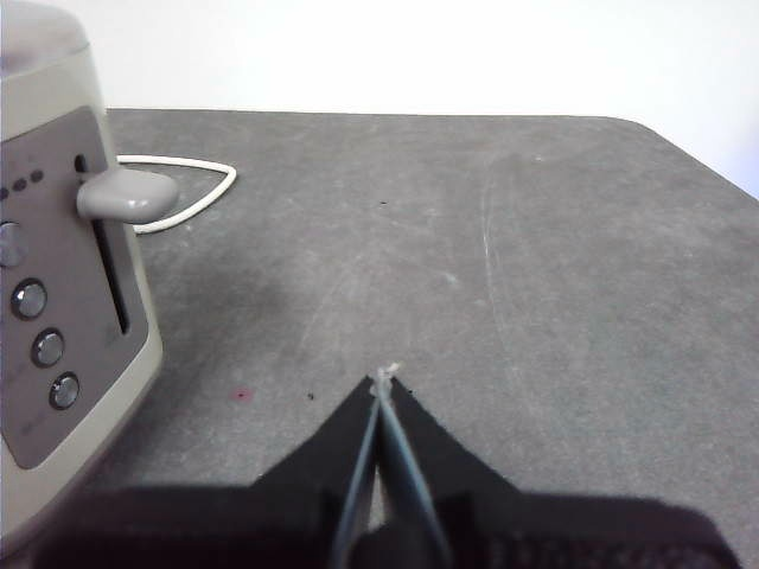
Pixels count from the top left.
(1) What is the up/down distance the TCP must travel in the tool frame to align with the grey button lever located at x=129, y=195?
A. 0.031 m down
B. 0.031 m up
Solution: B. 0.031 m up
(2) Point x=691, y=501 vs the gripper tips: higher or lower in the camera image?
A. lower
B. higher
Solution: A. lower
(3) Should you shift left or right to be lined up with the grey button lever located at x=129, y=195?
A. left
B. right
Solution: A. left
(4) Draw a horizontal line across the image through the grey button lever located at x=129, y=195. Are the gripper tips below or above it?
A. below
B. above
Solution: A. below
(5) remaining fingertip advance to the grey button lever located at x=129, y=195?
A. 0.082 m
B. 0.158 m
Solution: A. 0.082 m
